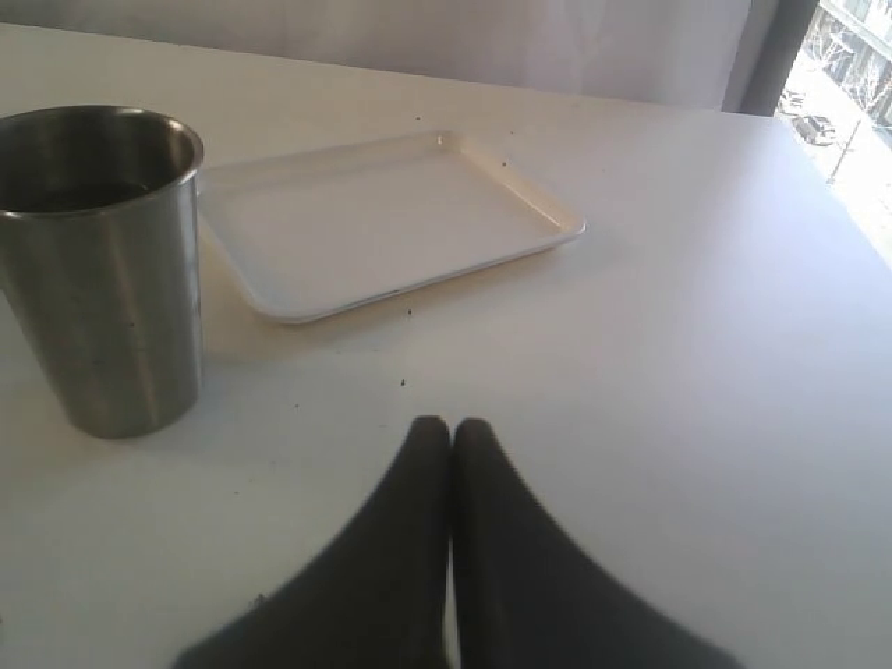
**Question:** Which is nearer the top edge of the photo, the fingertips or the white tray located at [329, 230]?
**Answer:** The white tray located at [329, 230]

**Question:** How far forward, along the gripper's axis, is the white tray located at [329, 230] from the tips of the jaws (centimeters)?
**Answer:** 34.9 centimetres

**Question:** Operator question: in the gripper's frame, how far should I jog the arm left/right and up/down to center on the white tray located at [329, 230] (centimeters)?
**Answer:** Left 7.5 centimetres, down 4.1 centimetres

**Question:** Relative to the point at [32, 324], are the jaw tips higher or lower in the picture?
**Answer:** Lower

